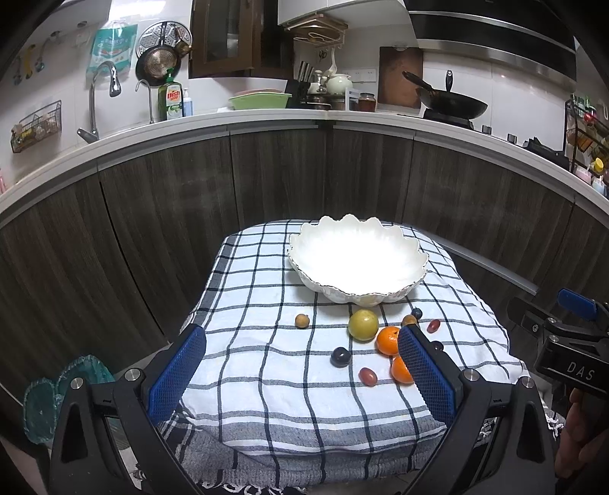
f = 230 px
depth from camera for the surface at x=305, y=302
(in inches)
Close to 16 in.

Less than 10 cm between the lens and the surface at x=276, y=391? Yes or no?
no

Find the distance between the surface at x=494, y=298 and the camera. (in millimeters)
613 mm, roughly.

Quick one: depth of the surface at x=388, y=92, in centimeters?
101 cm, roughly.

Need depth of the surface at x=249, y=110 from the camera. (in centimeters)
Estimated at 59 cm.

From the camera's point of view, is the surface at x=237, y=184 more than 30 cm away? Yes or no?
yes

